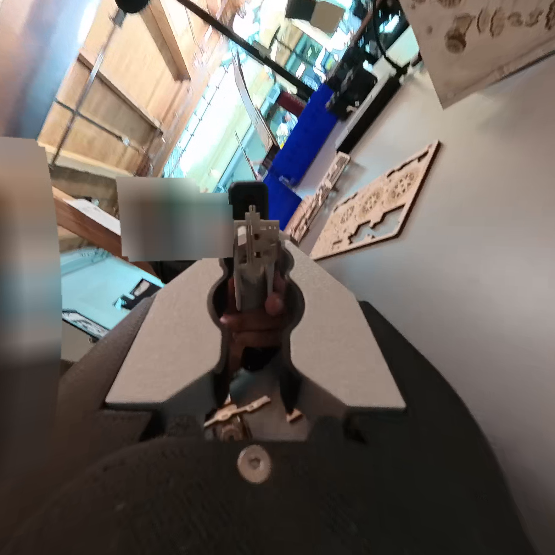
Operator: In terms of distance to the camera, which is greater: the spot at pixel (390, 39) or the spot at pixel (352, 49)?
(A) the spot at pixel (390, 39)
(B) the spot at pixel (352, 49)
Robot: (A)
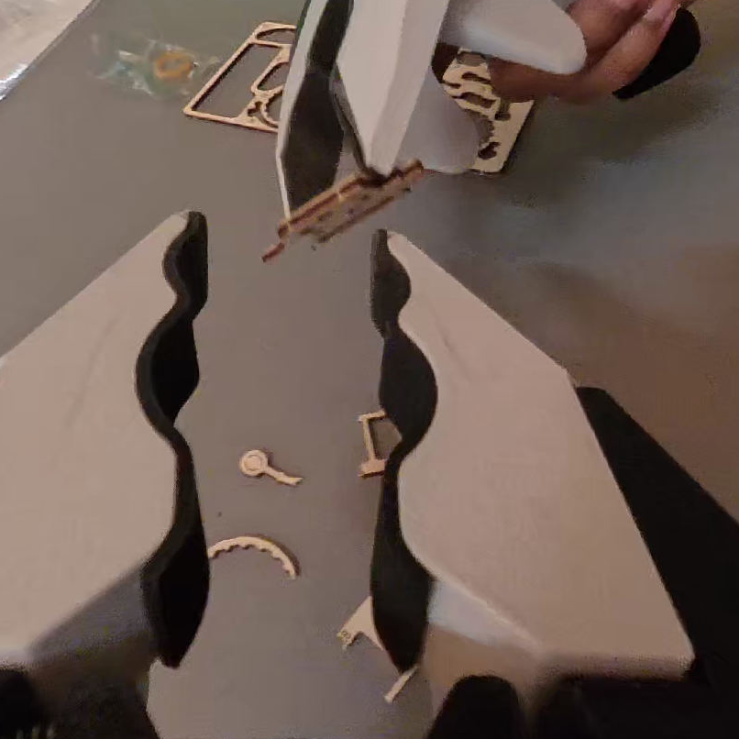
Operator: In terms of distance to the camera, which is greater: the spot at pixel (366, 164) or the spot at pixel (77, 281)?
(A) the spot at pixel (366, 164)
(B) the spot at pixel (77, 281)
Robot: (B)
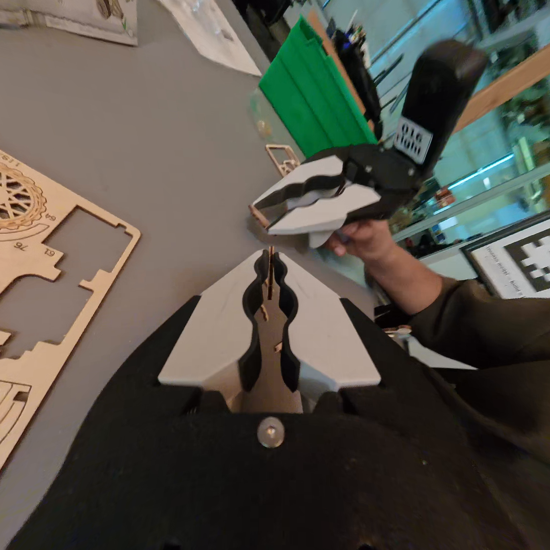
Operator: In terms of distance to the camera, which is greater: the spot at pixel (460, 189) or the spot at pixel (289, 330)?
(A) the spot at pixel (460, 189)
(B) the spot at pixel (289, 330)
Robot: (A)
